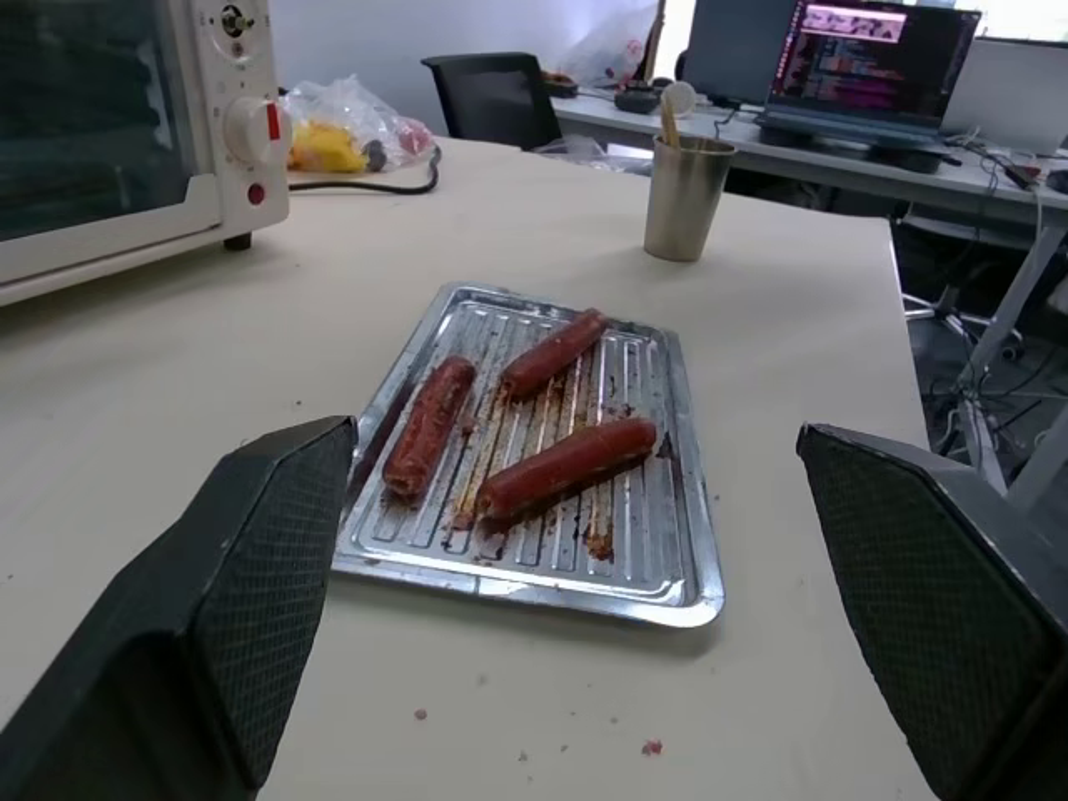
From the cup at pixel x=688, y=174 to the metal tray at pixel x=643, y=518 it is 13.7 in.
The real width of the cup at pixel x=688, y=174 is roughly 2.1 in.
The distance between the lens and the metal tray is 9.8 in.
The scene depth at the cup at pixel x=688, y=174 is 20.0 in.
